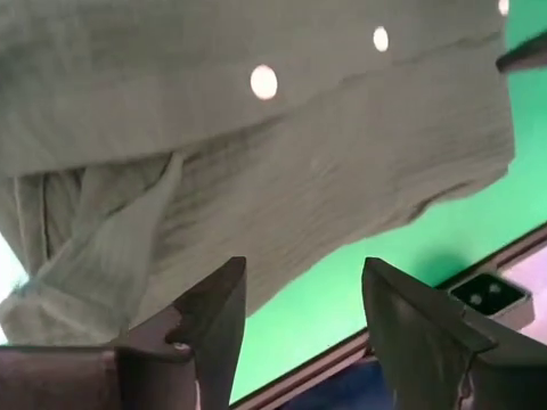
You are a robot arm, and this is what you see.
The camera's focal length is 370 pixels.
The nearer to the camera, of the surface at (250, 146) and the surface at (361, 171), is the surface at (250, 146).
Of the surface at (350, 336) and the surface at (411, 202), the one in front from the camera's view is the surface at (411, 202).
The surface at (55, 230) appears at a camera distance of 13.5 cm.
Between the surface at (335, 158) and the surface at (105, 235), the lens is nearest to the surface at (105, 235).
